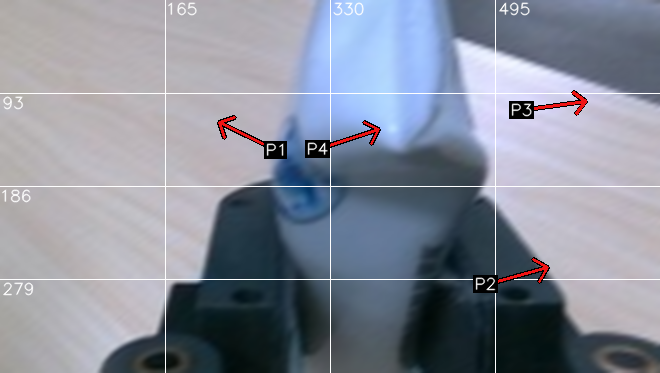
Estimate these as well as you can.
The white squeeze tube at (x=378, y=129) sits 7.4cm from the camera.
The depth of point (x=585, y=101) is 42.4cm.
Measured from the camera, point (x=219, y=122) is 41.8cm away.
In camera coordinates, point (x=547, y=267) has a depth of 32.3cm.
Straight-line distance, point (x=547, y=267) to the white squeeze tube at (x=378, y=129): 26.7cm.
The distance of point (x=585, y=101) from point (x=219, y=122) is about 20.3cm.
